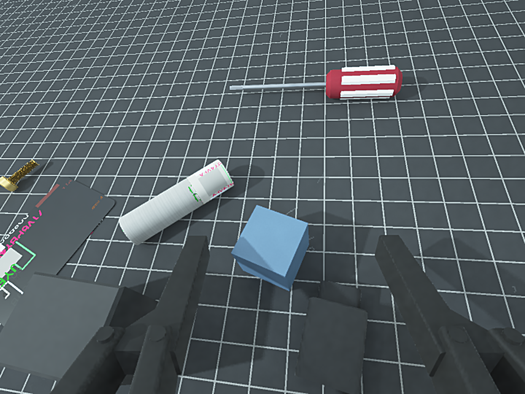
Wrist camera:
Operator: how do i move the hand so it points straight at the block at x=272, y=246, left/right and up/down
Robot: left 0.9 cm and down 0.2 cm
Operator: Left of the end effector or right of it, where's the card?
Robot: left
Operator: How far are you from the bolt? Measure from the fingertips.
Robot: ~20.5 cm
